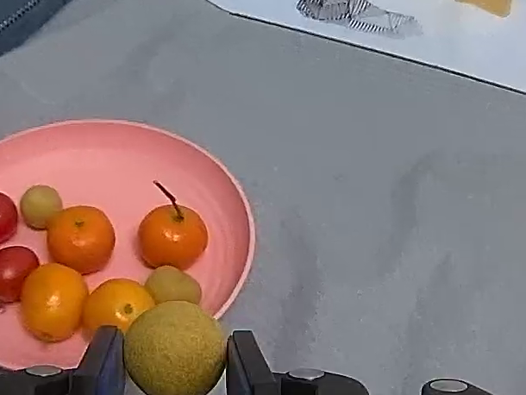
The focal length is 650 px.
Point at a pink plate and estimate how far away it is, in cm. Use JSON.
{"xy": [108, 166], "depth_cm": 42.8}
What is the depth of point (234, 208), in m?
0.38
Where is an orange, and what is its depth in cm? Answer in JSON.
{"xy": [55, 291], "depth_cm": 32.7}
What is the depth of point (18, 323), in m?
0.34
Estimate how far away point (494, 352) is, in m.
0.33
